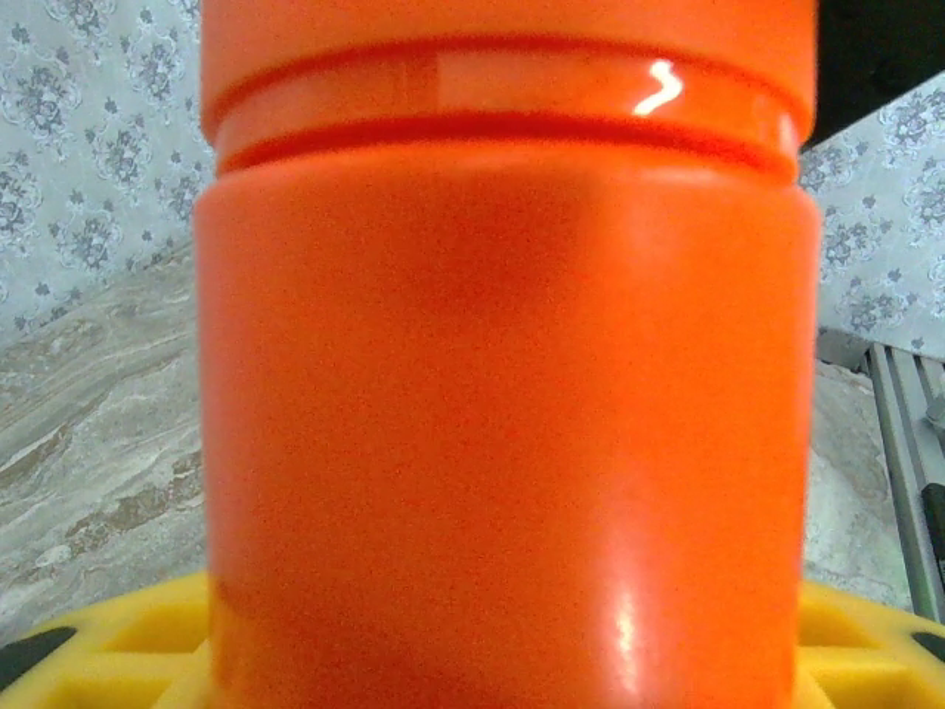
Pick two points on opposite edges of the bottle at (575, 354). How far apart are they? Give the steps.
True size ≈ 5.9 cm
Edges: (201, 354), (812, 354)
Apparent size = 812 − 201 = 611 px
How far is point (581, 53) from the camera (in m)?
0.04
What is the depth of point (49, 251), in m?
0.50
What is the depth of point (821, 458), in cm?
49.0
